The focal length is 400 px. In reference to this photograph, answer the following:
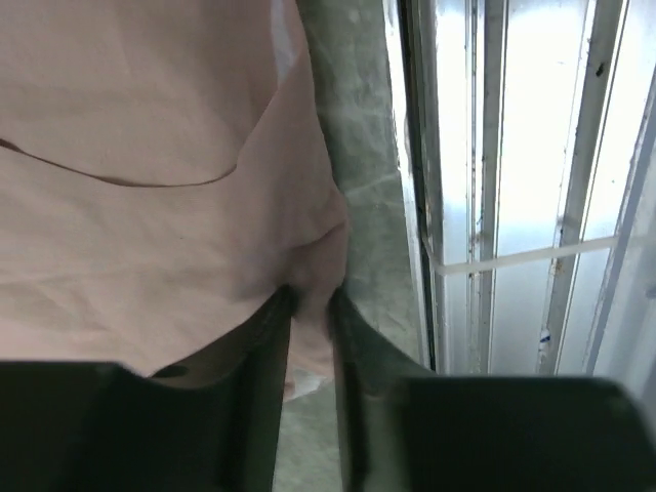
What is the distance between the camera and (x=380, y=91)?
111mm

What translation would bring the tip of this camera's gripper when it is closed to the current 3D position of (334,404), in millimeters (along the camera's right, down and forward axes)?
(10, 56, 40)

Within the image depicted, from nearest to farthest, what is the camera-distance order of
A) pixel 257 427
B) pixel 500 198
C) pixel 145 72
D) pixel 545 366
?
pixel 257 427, pixel 145 72, pixel 500 198, pixel 545 366

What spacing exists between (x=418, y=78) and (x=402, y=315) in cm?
8.7

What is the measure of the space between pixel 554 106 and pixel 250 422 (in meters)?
0.115

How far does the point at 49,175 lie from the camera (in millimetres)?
119

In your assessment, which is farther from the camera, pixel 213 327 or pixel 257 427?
pixel 213 327

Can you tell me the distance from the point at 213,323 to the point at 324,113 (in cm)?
8.8

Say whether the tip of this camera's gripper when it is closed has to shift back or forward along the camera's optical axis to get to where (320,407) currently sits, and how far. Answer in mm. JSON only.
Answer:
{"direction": "forward", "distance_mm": 41}

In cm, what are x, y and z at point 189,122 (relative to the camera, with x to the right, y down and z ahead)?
(-3.8, -3.5, 11.2)

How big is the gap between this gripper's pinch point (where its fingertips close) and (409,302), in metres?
0.038

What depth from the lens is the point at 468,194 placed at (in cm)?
12.9

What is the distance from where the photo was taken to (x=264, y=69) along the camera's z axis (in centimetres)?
10.5

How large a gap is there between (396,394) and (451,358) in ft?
0.500

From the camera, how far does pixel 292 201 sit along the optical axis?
0.122 metres

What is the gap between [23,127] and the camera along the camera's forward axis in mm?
112

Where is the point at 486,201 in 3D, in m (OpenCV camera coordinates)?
(0.052, -0.015, 0.131)

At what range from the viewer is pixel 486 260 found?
0.471ft

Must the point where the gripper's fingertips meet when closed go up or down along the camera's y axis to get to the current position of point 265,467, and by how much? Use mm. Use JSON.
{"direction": "down", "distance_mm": 34}

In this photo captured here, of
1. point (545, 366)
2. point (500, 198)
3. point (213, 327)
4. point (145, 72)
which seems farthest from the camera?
point (545, 366)

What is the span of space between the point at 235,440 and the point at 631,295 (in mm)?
158

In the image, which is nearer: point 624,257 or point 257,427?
point 257,427

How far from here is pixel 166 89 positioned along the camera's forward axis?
0.107 m

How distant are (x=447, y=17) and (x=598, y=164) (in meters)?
0.066

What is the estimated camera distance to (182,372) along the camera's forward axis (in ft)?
0.233

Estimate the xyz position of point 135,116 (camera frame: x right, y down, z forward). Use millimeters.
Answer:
(-53, -37, 110)
